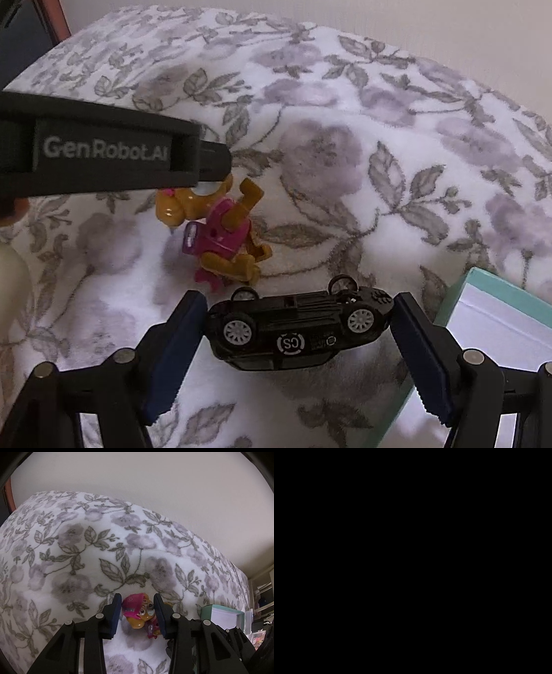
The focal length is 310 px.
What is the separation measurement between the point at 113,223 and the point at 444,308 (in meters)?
0.217

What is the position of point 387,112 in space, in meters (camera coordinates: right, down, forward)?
(0.091, -0.092, 0.227)

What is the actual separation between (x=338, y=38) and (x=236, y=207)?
10.90 inches

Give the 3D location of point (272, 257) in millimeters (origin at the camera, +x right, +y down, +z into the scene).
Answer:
(-2, 19, 175)

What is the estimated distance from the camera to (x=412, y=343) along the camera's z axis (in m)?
0.085

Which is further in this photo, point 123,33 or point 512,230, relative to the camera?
point 123,33

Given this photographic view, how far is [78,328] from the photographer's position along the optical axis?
0.160 m

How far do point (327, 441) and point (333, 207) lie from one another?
135 millimetres

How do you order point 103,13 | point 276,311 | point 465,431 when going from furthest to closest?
point 103,13
point 276,311
point 465,431

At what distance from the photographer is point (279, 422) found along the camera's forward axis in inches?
5.03

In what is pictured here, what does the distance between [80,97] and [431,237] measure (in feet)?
1.360

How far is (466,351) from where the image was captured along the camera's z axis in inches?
2.64

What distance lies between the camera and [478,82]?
24.6 centimetres

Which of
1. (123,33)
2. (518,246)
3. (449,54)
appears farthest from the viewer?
(123,33)

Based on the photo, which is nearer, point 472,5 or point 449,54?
point 472,5

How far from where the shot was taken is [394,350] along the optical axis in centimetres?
13.9

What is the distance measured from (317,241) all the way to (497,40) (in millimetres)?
285

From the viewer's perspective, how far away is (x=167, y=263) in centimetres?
17.9

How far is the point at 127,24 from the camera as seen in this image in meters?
0.447

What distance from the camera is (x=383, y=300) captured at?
10.5cm

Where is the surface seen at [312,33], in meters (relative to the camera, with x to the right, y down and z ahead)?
(0.041, -0.230, 0.315)

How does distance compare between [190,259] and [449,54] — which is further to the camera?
[449,54]

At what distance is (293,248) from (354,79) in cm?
18.0
